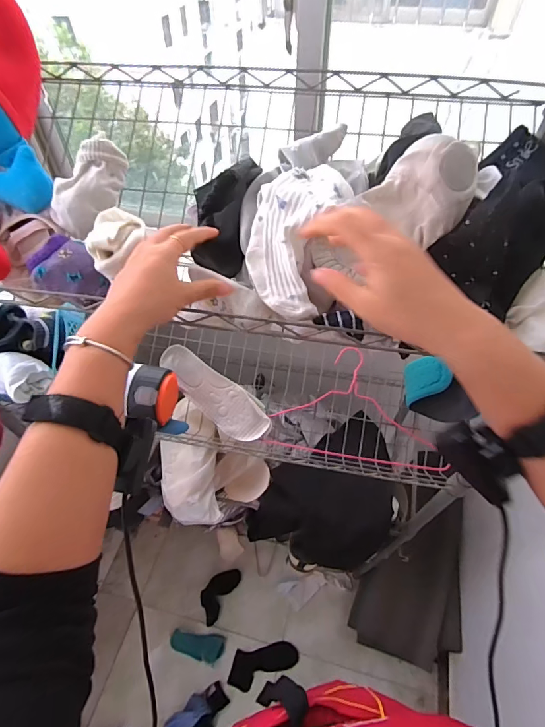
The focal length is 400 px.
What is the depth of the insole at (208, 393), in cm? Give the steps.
Edge pixels: (168, 346), (260, 438)
Real size ≈ 25.2 cm
Size in pixels = √((260 - 168)² + (438 - 346)²) = 130 px
Distance from the camera = focal length × real size / size in pixels = 400 × 25.2 / 130 = 77.5 cm
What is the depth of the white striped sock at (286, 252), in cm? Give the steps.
Edge pixels: (320, 165), (288, 320)
Real size ≈ 16.8 cm
Size in pixels = √((320 - 288)² + (320 - 165)²) = 158 px
Distance from the camera = focal length × real size / size in pixels = 400 × 16.8 / 158 = 42.5 cm
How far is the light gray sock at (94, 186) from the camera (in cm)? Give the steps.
Edge pixels: (118, 147), (60, 228)
Real size ≈ 12.9 cm
Size in pixels = √((118 - 60)² + (228 - 147)²) = 100 px
Distance from the camera = focal length × real size / size in pixels = 400 × 12.9 / 100 = 51.6 cm
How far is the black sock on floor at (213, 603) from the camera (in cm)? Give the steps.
Edge pixels: (238, 569), (206, 624)
Real size ≈ 22.1 cm
Size in pixels = √((238 - 206)² + (624 - 569)²) = 64 px
Distance from the camera = focal length × real size / size in pixels = 400 × 22.1 / 64 = 138.1 cm
